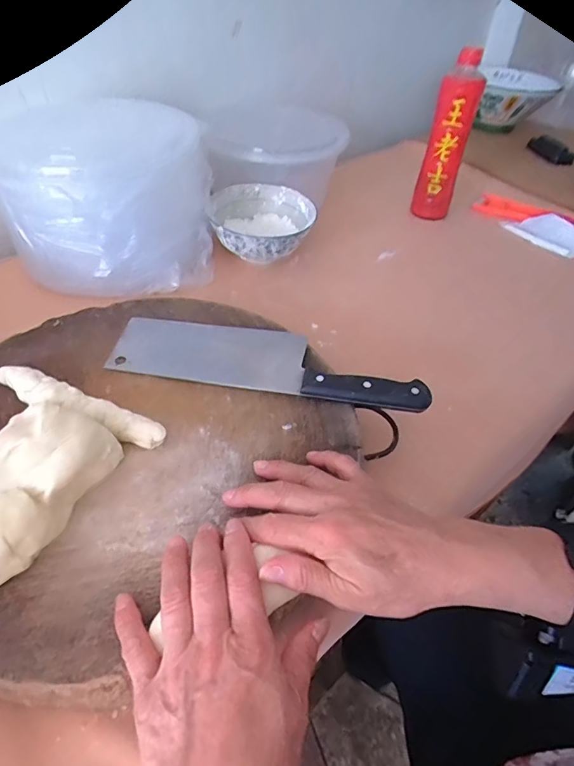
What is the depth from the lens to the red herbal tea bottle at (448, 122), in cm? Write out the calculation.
Opposite edges: (474, 46), (423, 219)
Physical span parallel to the image plane ≈ 27.5 cm
Span in the image = √((474 - 423)² + (219 - 46)²) = 180 px
Focal length ≈ 460 px
Depth = focal length · physical span / span in the image = 460 · 27.5 / 180 = 70.3 cm
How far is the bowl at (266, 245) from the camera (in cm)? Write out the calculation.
Opposite edges: (209, 217), (317, 217)
Physical span parallel to the image plane ≈ 14.8 cm
Span in the image = 317 - 209 = 108 px
Depth = focal length · physical span / span in the image = 460 · 14.8 / 108 = 63.0 cm
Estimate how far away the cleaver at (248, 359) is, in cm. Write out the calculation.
Opposite edges: (113, 346), (431, 394)
Physical span parallel to the image plane ≈ 30.1 cm
Span in the image = √((431 - 113)² + (394 - 346)²) = 322 px
Depth = focal length · physical span / span in the image = 460 · 30.1 / 322 = 43.0 cm
